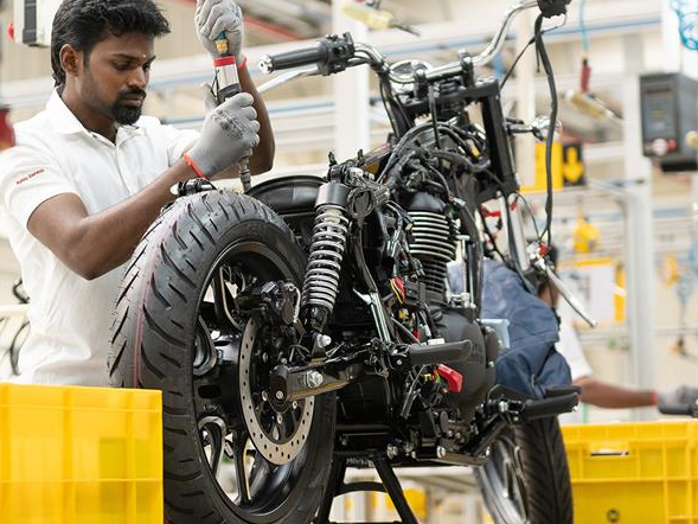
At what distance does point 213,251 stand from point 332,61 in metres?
0.98

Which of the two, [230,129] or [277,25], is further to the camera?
[277,25]

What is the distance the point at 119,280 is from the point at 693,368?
17374 millimetres

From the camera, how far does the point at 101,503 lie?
84.1 inches

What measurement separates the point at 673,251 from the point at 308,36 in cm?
421

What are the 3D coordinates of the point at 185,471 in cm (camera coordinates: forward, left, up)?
(228, 27, -35)

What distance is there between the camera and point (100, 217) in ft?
8.86

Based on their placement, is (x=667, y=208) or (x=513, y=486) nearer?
(x=513, y=486)

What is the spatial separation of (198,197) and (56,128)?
672 millimetres

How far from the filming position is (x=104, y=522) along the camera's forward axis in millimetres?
2136

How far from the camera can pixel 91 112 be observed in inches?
121

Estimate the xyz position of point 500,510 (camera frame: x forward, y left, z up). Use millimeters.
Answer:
(4046, -447, -731)

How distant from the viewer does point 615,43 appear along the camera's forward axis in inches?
517

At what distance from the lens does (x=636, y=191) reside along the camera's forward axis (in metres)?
8.10

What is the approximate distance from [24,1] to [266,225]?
4.86 feet

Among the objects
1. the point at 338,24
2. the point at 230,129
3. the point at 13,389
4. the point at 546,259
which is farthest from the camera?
the point at 338,24

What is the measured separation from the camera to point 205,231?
241 cm

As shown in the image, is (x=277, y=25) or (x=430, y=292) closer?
(x=430, y=292)

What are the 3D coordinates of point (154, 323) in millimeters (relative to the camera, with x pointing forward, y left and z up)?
(2304, 327, -103)

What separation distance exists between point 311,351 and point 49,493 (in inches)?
26.4

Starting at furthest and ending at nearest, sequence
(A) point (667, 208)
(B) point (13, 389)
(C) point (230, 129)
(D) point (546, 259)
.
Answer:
(A) point (667, 208) > (D) point (546, 259) > (C) point (230, 129) > (B) point (13, 389)

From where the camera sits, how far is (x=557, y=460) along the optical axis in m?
3.74

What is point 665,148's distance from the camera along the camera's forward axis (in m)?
7.96
